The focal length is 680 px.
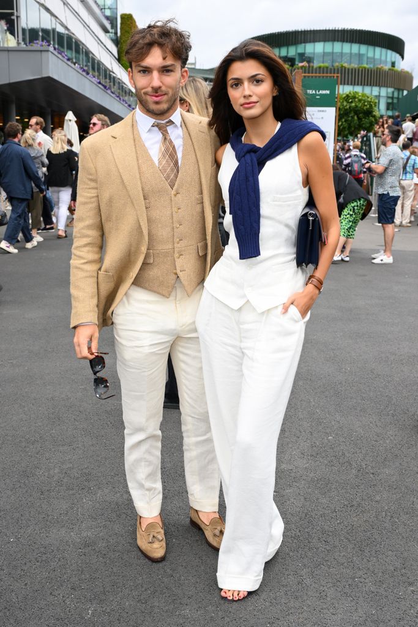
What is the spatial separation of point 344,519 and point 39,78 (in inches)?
813

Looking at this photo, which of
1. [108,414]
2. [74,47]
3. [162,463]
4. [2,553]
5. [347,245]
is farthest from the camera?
[74,47]

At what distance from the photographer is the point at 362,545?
10.2 ft

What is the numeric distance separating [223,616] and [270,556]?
42 centimetres

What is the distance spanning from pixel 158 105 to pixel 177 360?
108 cm

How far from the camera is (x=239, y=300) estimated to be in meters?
2.62

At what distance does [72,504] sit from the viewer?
3490 mm

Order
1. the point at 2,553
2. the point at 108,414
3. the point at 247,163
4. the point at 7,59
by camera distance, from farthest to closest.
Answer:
the point at 7,59, the point at 108,414, the point at 2,553, the point at 247,163

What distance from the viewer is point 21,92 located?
2428cm

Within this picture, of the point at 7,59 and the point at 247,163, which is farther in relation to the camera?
the point at 7,59

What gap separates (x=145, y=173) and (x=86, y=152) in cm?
26

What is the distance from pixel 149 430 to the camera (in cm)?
302

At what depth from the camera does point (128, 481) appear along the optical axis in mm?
3098

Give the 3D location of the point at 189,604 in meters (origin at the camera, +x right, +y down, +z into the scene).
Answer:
(-0.08, 1.14, 2.68)

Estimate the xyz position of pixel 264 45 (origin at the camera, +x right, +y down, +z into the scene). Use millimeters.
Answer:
(215, -1046, 2662)

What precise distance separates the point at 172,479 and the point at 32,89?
74.0 ft

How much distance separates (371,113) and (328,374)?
7593cm

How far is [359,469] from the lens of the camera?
12.8 feet

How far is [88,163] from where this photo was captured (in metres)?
2.75

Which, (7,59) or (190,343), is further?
(7,59)

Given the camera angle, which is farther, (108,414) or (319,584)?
(108,414)

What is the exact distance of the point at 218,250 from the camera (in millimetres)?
2996

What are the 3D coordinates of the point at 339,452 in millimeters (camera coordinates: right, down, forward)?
(787, 837, 4125)
